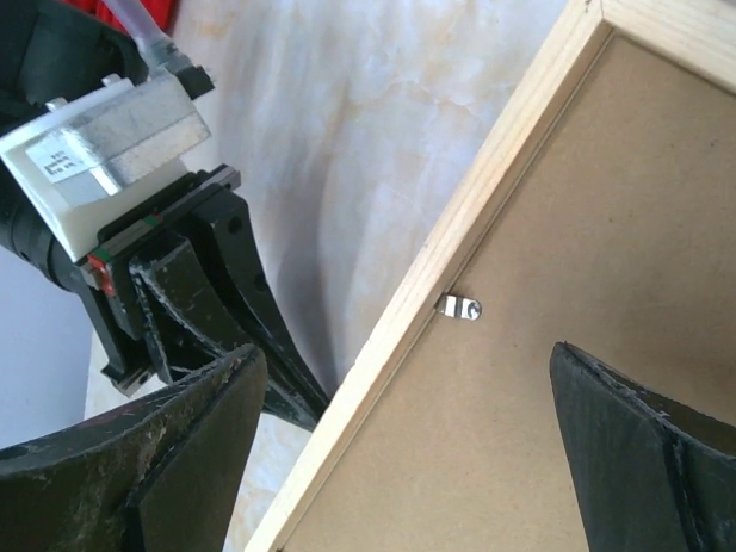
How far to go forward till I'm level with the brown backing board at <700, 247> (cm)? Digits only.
2.0
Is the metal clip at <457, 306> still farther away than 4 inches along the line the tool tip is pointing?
No
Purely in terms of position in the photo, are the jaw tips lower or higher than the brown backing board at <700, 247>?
Lower
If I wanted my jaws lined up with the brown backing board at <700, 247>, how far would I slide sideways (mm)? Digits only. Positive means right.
83
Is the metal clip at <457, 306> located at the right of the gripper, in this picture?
Yes
